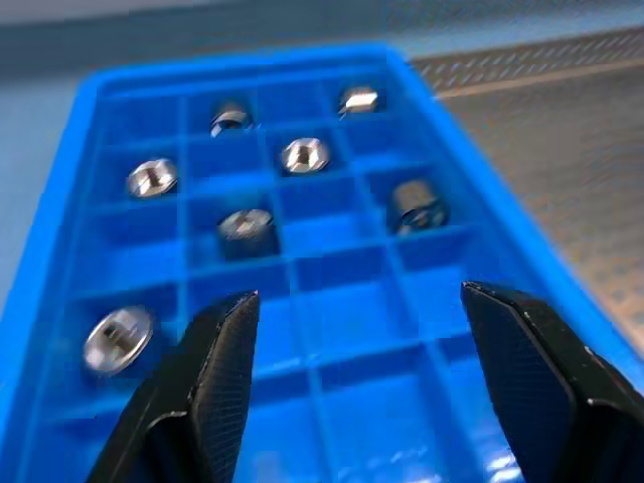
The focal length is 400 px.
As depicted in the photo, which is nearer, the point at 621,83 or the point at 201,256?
the point at 201,256

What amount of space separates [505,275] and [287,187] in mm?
127

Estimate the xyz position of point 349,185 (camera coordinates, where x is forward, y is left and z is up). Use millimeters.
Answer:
(243, -17, 36)

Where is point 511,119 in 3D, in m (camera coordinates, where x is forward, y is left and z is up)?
(0.356, -0.172, 0.113)

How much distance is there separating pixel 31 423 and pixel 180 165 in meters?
0.160

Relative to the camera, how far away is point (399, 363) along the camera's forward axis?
184 millimetres

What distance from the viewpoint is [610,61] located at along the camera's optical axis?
0.400 m

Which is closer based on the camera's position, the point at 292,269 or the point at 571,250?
the point at 292,269

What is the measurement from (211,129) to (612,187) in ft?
1.001

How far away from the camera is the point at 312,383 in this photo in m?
0.170

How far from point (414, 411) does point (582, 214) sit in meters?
0.199

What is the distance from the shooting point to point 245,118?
0.898 ft

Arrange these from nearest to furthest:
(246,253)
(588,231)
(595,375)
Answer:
(595,375) → (246,253) → (588,231)

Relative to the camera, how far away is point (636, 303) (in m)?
0.234

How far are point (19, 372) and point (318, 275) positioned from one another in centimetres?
13.2

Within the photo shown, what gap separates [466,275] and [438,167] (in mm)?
67

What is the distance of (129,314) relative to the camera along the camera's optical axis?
0.596 ft

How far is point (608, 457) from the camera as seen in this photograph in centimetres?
6.1

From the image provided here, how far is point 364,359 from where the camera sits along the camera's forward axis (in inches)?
6.85

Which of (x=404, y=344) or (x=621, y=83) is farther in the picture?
(x=621, y=83)

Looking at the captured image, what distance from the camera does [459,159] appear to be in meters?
0.217

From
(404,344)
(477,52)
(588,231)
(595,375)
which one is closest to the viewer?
(595,375)

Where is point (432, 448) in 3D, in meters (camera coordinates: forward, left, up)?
(0.178, -0.050, -0.093)
